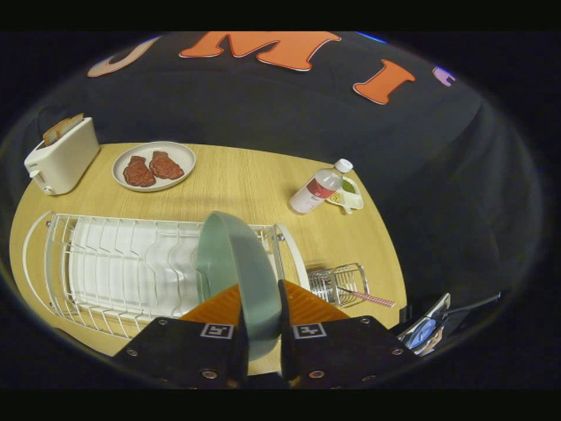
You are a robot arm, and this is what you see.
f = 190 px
Check whether the point @ <113, 269> lies at a greater depth than the spot at <196, 133>. Return a boolean. False
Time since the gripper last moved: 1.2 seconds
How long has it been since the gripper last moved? It has been 1.2 seconds since the gripper last moved.
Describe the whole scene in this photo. A black gripper holds a pale green dish above a white wire rack on a light wooden table. Also on the table are a white toaster with bread in it, a plate with two brown pieces that look like meat, a bottle with a white cap and a small wire basket. Behind the table hangs a dark cloth with large orange letters on it.
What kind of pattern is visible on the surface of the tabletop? Light wood grain
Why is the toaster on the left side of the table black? The toaster isn't black; it is white.
What is the direct line distance between the point @ <368, 298> and the spot at <316, 213>? Answer in a sentence. My estimate is 267 millimeters.
